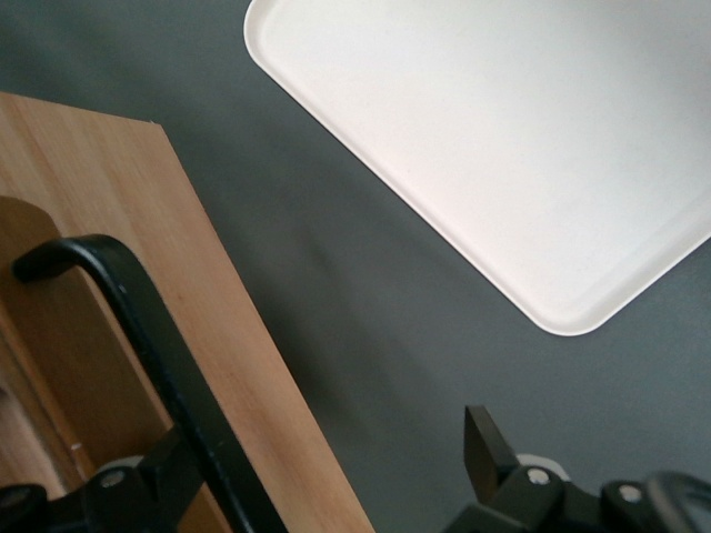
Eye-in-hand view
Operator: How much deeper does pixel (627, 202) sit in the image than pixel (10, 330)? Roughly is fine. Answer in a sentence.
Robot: Along the optical axis, pixel (627, 202) is offset behind pixel (10, 330) by 20 cm.
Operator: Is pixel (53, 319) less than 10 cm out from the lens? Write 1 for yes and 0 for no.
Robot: 0
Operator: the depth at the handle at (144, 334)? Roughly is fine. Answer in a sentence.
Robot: From the lens, the handle at (144, 334) is about 11 cm away.
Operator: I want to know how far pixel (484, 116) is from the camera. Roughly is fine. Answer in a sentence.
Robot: The distance from the camera to pixel (484, 116) is 33 cm.
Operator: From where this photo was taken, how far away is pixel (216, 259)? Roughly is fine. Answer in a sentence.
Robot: Pixel (216, 259) has a depth from the camera of 22 cm.
